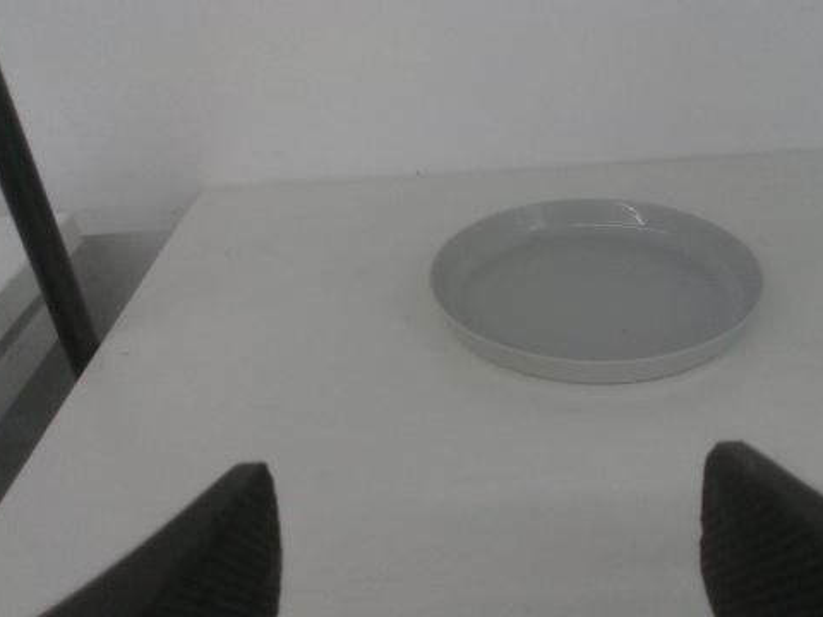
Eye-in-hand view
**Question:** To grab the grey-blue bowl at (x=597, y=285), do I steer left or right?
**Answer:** The lateral correction needed for the grey-blue bowl at (x=597, y=285) is to the right.

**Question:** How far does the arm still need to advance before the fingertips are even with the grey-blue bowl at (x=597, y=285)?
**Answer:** Looking down the gripper's axis, the fingertips are behind the grey-blue bowl at (x=597, y=285) by 34.1 centimetres.

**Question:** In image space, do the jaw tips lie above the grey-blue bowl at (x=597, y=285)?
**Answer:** No.

